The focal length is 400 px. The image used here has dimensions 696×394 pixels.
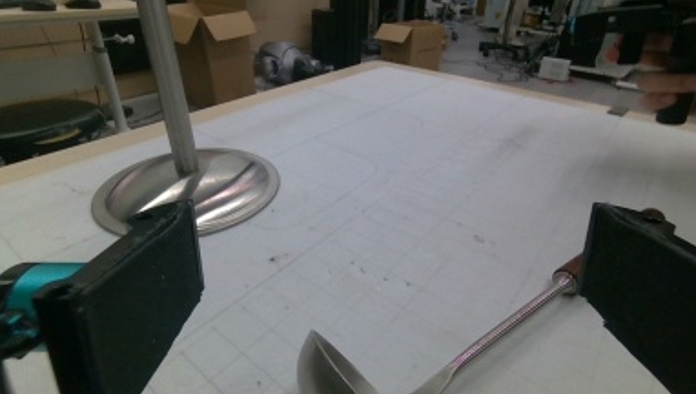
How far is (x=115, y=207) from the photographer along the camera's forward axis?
0.301 meters

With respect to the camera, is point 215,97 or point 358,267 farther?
point 215,97

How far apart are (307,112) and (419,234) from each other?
10.89 inches

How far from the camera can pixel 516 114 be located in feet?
1.709

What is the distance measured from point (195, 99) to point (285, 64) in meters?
0.608

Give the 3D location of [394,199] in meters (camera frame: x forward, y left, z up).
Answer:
(0.331, -0.039, -0.002)

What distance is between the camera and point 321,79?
675mm

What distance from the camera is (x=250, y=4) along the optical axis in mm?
2813

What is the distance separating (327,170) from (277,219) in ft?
0.289

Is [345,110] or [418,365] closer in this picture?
[418,365]

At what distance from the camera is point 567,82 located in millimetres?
3159

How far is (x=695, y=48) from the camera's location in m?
0.273

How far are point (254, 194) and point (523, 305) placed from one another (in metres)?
0.214

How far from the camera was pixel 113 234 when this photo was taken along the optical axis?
282mm

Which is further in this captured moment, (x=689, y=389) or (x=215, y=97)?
(x=215, y=97)

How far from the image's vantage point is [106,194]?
0.316 metres

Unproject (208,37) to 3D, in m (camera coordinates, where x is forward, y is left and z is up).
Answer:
(2.075, 0.735, 0.841)
